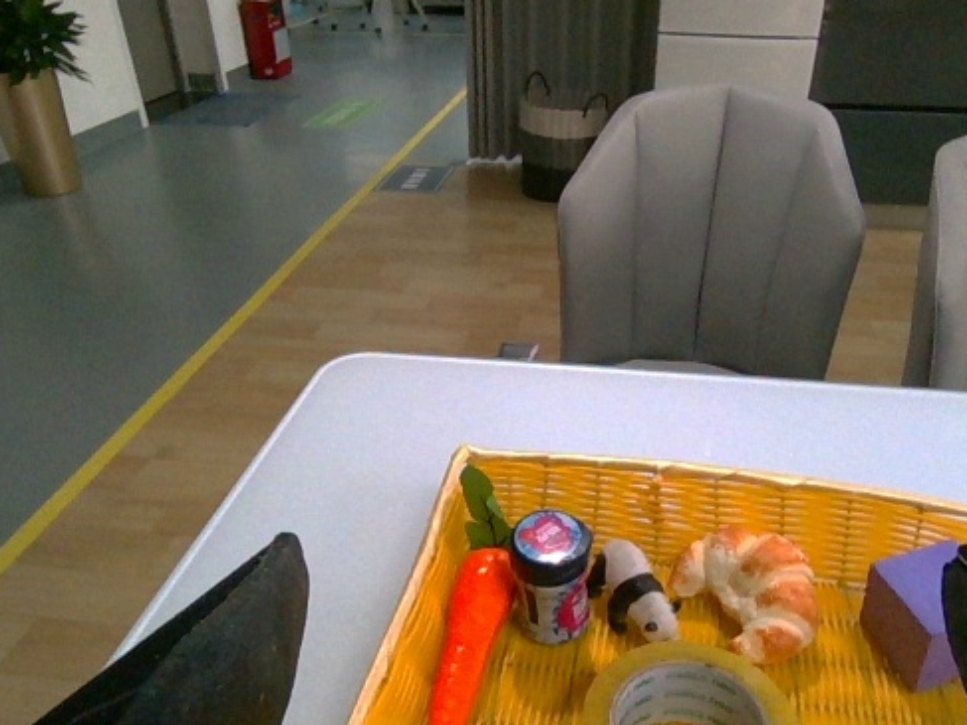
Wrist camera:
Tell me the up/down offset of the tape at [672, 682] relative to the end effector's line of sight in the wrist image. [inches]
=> Down 11.2 inches
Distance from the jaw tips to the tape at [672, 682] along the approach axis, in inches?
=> 8.8 inches
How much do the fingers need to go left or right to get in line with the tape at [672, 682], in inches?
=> Right 2.5 inches
